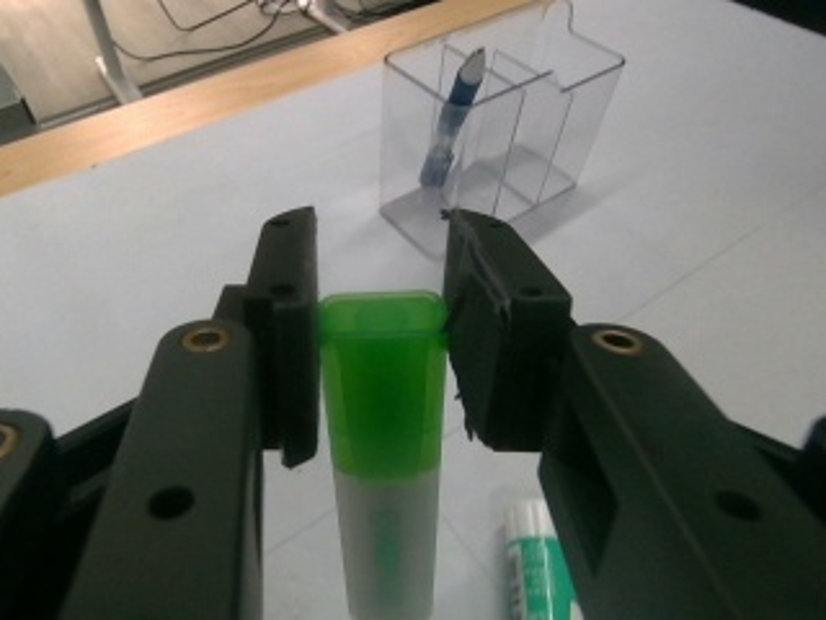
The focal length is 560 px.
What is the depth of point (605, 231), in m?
0.345
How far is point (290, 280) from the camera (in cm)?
8.9
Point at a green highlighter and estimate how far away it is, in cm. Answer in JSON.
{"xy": [383, 339], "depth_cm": 9.9}
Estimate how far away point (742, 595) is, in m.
0.046
